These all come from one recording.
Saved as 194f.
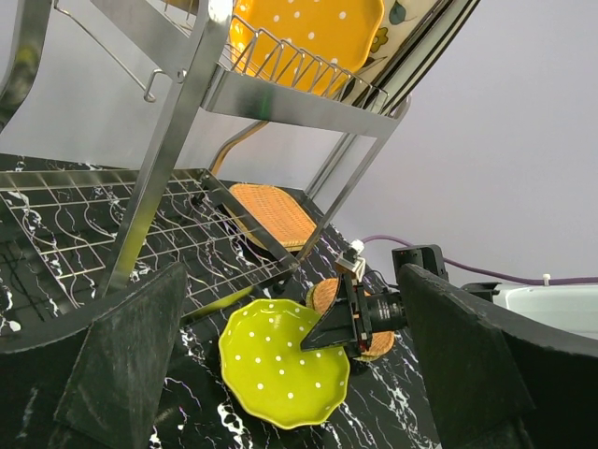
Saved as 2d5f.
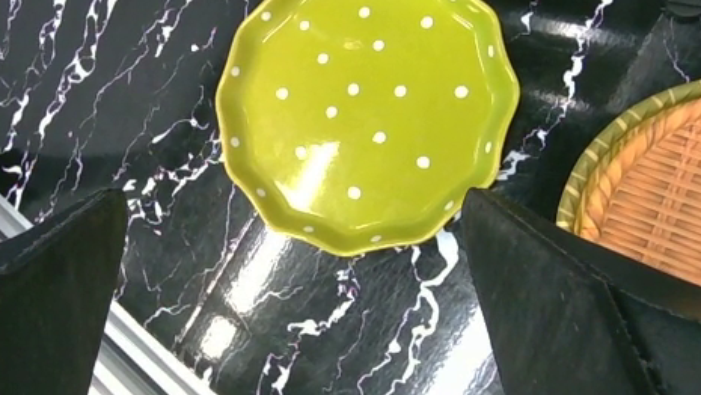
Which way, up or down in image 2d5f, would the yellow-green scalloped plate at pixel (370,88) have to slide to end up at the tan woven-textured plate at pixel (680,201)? down
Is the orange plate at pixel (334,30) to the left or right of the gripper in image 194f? right
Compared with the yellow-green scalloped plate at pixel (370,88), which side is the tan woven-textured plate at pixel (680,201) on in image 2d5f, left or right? right
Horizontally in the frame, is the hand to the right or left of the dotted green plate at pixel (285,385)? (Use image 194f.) right
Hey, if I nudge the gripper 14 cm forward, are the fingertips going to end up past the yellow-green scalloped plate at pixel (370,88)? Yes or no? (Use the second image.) no
